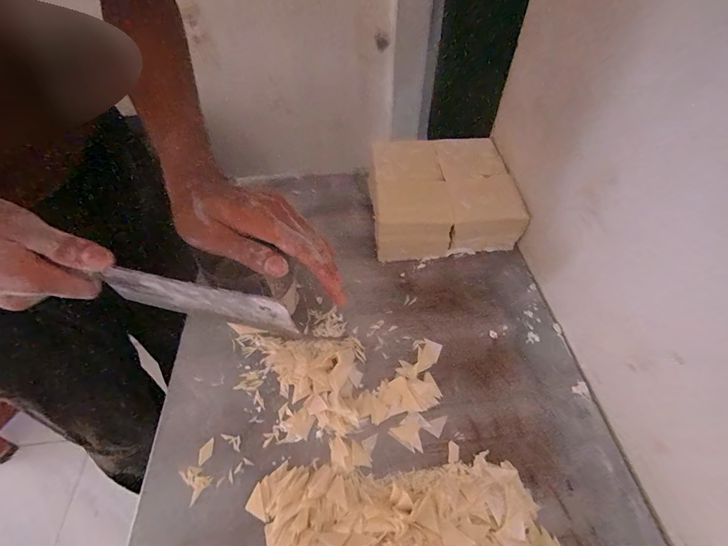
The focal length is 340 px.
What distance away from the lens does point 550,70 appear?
342 millimetres

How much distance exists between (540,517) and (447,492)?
2.75 inches

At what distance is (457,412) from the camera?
0.308m

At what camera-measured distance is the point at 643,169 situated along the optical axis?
0.783 feet

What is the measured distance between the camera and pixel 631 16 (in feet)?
0.750

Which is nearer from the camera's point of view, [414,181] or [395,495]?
[395,495]

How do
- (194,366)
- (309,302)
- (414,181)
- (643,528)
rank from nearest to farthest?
(643,528)
(194,366)
(309,302)
(414,181)

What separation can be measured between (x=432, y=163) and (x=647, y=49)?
0.811ft

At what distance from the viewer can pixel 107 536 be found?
84.1 centimetres

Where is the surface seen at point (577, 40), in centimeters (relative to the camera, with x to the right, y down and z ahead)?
(18.5, -20.1, 29.9)

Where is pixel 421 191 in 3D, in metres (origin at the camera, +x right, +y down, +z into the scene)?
(0.069, -0.099, 0.415)

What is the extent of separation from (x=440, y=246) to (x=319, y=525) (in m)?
0.294

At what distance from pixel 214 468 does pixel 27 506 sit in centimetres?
108.9

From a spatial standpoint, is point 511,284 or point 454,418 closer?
point 454,418

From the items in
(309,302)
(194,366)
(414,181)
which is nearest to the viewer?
(194,366)

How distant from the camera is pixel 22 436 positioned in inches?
37.70

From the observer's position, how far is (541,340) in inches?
13.56

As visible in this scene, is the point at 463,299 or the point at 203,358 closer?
the point at 203,358

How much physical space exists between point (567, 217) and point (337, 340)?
0.905 ft

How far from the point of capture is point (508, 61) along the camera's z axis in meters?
0.406

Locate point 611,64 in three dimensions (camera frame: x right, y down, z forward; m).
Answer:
(0.186, -0.157, 0.259)

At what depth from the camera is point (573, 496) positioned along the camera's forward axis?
26.5 centimetres

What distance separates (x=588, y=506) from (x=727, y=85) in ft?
0.923
